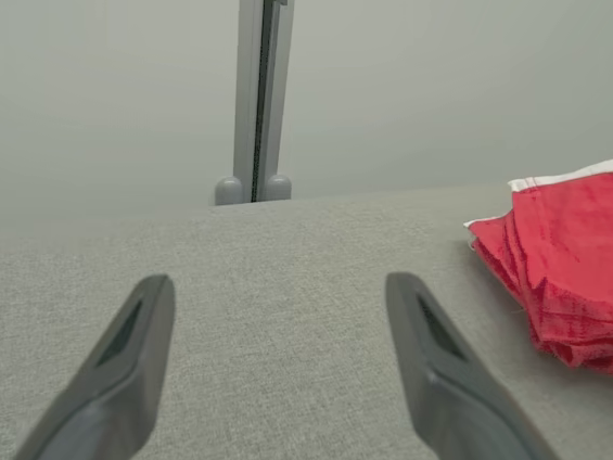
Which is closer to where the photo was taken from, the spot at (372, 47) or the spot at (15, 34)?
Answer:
the spot at (15, 34)
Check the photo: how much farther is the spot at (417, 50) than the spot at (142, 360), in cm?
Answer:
67.2 centimetres
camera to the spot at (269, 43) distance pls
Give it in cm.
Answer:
69.2 centimetres
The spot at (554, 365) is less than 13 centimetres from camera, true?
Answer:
no
